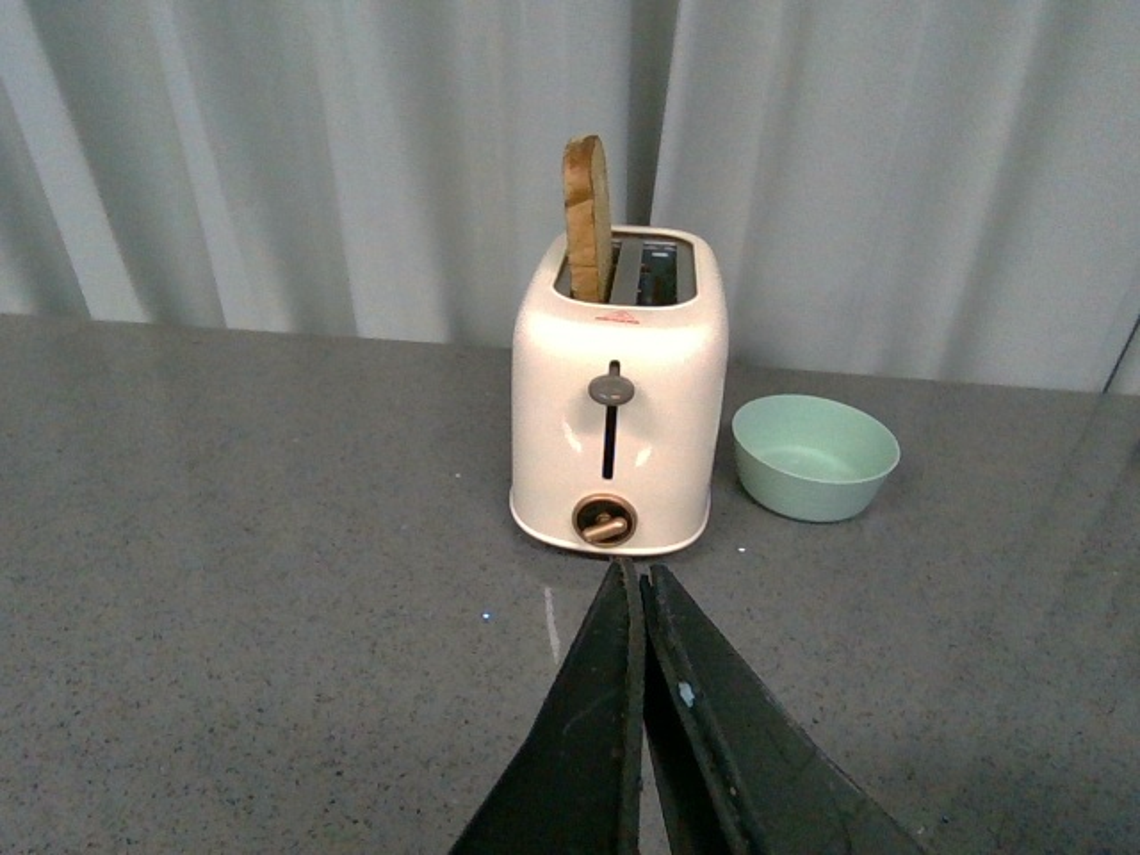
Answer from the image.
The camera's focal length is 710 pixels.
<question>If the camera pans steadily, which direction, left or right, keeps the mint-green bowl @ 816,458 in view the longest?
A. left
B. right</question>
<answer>B</answer>
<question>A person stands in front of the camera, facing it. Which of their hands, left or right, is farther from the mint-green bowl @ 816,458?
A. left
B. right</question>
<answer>B</answer>
